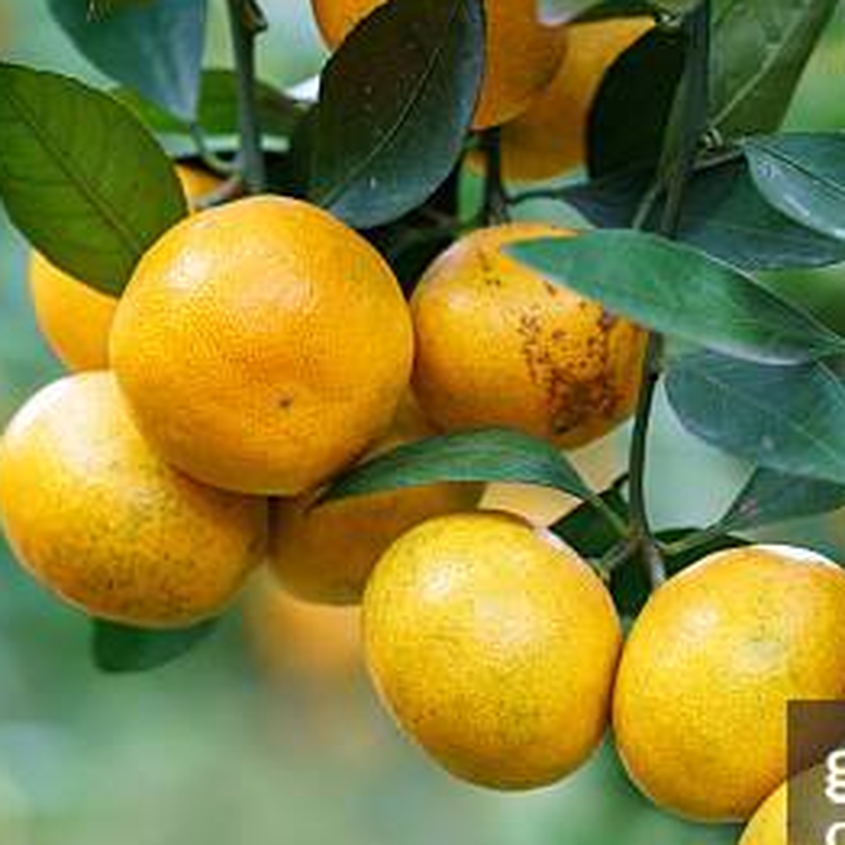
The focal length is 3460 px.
Estimate the distance from the camera to the orange fruit at pixel 262,346. Measure in centimetres. Leave out the unit. -> 67.5
Calculate the distance from the fruit stem at pixel 669,227 to the orange fruit at pixel 262,346. Measure in centimetres. Leave out the unit. -> 8.5
What distance separates the fruit stem at pixel 669,227 from the camera? Measure in centimetres. Leave out the unit. -> 68.9
Taking depth into account, what's the distance between the surface at 685,707 and the surface at 772,69? Measure in centimetres. Leave out the unit. -> 16.6
Camera distance of the surface at 198,353? Measure in centimetres. Leave out the unit. -> 68.1
